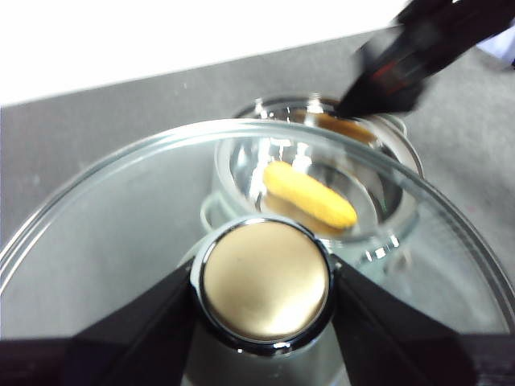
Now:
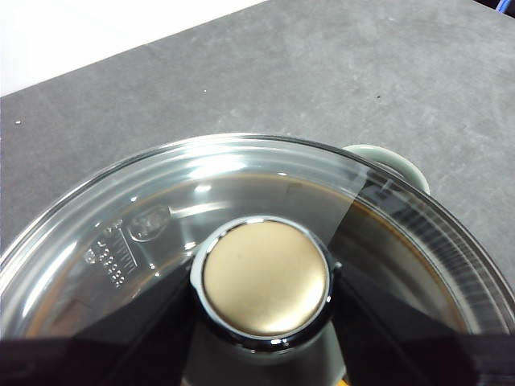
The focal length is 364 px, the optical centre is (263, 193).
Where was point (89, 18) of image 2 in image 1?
[231, 35]
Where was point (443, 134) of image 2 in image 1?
[442, 135]
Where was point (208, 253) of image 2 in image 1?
moved
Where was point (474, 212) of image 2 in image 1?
[448, 178]
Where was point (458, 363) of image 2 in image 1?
on the gripper
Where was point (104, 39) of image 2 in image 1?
[235, 49]
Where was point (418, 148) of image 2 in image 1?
[423, 140]
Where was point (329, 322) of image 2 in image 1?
on the gripper
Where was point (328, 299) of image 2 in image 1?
moved
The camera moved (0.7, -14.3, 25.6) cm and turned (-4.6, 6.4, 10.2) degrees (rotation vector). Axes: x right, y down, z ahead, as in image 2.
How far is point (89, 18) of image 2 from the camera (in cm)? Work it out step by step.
Match in image 1: (231, 35)
Lens distortion: small
With the camera's turn undone = (231, 35) rotated by (4.6, -6.4, -10.2) degrees = (155, 8)
Disparity in x = 155 - 89 = 66 px
Pixels from centre = 155 - 263 = -108 px
Depth = (focal length × move right - pixels from centre × move ahead) / disparity = (364 × 0.7 - (-108) × 25.6) / 66 = (254.8 - (-2764.8)) / 66 = 3019.6 / 66 = 45.8 cm
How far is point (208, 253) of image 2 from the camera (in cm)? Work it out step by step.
Match in image 1: it moved, so can't triangulate
Depth by eye ≈ 12.3 cm
